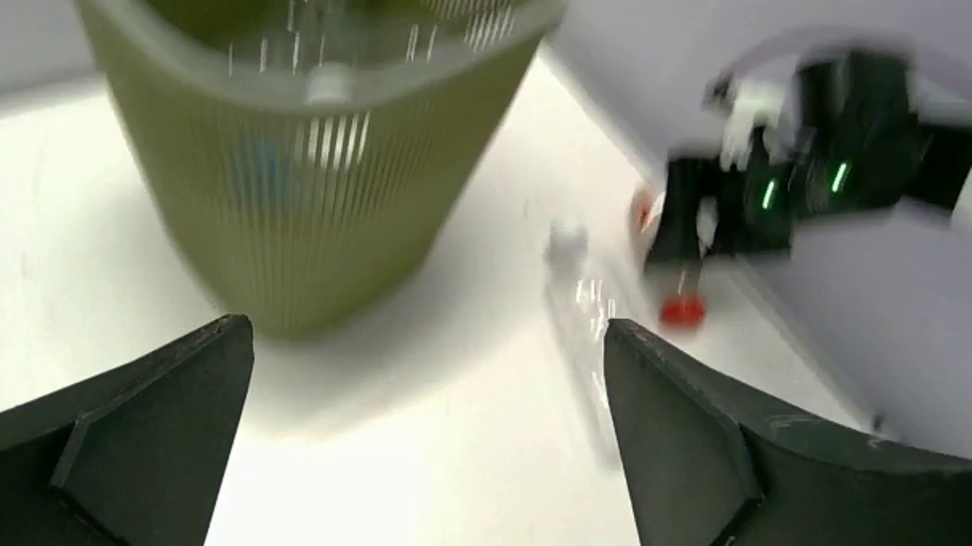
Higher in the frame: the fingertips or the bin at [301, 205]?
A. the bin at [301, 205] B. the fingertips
A
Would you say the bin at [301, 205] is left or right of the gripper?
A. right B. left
B
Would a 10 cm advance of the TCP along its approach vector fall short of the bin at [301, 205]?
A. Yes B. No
A
